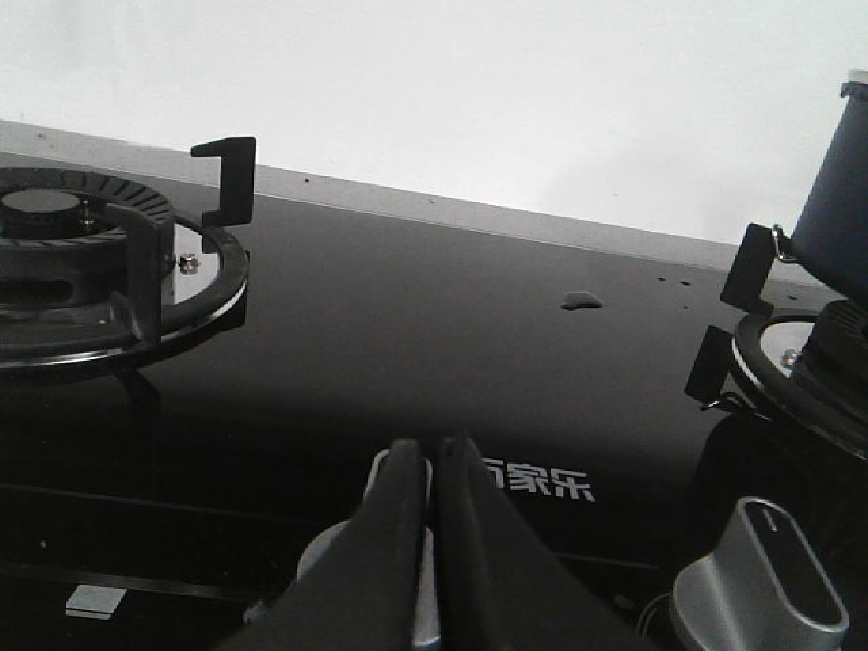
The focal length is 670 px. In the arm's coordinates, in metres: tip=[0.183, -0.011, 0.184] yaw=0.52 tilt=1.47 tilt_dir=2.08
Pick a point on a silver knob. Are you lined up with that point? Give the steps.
Silver knob: pixel (762, 586)
Where the gripper would land if it went straight down: below the image
Error right in the image ~ 0.089 m
Error up in the image ~ 0.027 m
Image right, in the arm's axes = (cos(yaw), sin(yaw)) = (cos(0.52), sin(0.52)) = (0.868, 0.497)
Image up, in the arm's axes = (-sin(yaw), cos(yaw)) = (-0.497, 0.868)
Move = error right * image right + error up * image up = 0.089 * (0.868, 0.497) + 0.027 * (-0.497, 0.868) = (0.064, 0.068) m
Target = tip + move = (0.183, -0.011) + (0.064, 0.068) = (0.247, 0.057) m
Length of the move = sqrt(0.064**2 + 0.068**2) = 0.093 m
Lined up (within 0.02 m)? 0.093 >= 0.02, so no
